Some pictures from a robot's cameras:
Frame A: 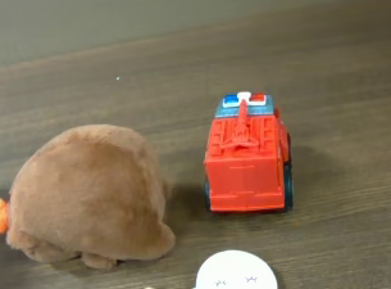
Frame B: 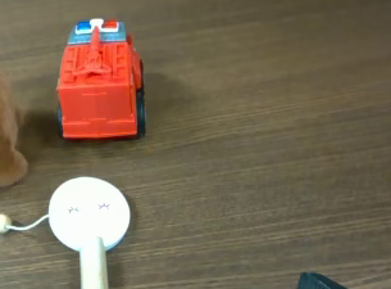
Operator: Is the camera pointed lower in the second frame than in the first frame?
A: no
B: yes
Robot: B: yes
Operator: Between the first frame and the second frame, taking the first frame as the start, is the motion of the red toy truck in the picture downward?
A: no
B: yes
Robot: A: no
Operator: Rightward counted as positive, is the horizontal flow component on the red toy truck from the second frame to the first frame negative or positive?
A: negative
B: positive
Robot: B: positive
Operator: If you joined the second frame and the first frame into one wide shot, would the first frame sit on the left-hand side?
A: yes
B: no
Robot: A: yes
